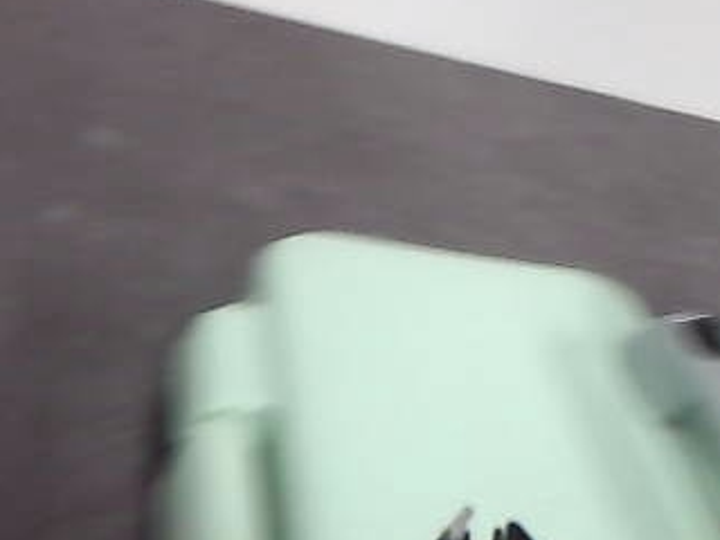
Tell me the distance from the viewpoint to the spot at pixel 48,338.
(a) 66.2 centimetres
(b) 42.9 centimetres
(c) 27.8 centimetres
(b) 42.9 centimetres
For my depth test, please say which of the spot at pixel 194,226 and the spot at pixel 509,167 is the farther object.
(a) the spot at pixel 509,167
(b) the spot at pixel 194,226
(a) the spot at pixel 509,167
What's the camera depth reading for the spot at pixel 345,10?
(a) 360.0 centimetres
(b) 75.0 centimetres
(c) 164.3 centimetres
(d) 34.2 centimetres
(b) 75.0 centimetres
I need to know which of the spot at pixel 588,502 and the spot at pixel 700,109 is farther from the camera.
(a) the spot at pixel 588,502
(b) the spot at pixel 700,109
(b) the spot at pixel 700,109
